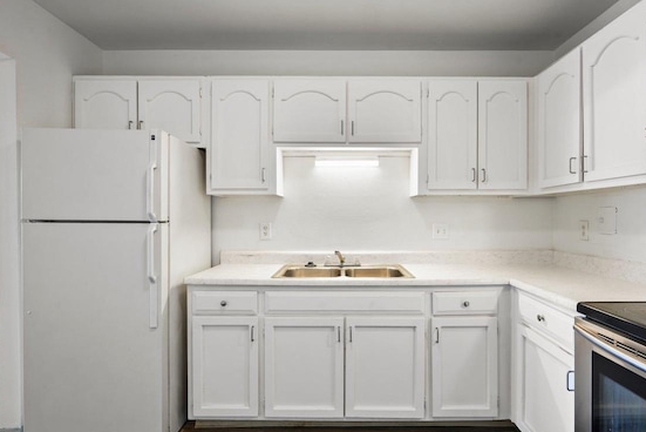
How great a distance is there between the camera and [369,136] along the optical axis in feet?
8.21

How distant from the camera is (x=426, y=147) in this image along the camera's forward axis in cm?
250

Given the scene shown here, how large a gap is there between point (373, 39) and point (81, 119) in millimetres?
1951

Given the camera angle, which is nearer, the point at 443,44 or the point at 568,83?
the point at 568,83

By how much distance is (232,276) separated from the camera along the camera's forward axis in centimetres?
226

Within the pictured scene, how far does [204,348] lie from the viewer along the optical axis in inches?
86.4

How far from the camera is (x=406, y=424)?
87.6 inches

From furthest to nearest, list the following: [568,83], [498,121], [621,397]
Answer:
[498,121], [568,83], [621,397]

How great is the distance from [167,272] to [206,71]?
153 centimetres

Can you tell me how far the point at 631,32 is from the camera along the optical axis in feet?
5.04

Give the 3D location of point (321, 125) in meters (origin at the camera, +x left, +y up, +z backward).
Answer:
(0.00, 0.58, -2.52)

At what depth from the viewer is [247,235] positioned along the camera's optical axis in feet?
9.40

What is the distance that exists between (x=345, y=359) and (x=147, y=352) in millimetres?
1026

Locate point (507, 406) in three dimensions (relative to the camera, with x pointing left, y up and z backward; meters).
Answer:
(-1.01, -1.04, -2.10)

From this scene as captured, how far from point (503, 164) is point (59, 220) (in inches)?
99.9

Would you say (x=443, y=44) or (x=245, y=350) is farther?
(x=443, y=44)

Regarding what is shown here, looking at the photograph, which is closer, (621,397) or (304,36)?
(621,397)

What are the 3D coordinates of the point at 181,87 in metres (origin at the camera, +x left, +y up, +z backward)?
(0.90, 0.81, -2.57)

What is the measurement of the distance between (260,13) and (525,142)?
5.92 ft

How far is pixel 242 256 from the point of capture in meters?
2.81

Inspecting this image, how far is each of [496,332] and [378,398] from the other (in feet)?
2.43

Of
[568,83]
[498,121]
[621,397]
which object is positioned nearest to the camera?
[621,397]

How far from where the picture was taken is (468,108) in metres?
2.48
